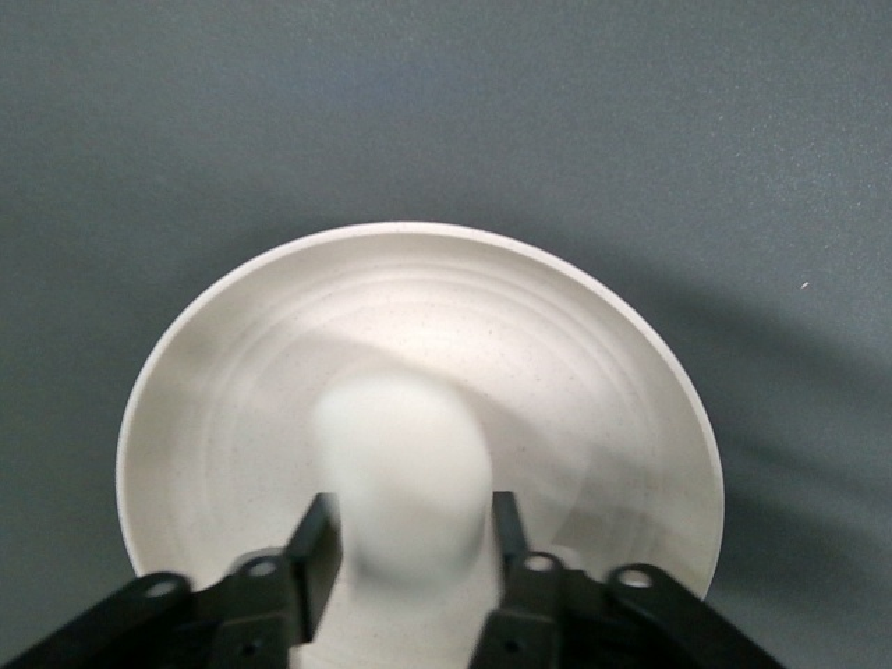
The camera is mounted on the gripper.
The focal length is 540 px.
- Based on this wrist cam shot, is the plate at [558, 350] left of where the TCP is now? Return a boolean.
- false
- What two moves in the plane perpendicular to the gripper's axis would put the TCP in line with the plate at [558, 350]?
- right by 4.5 cm, up by 5.8 cm
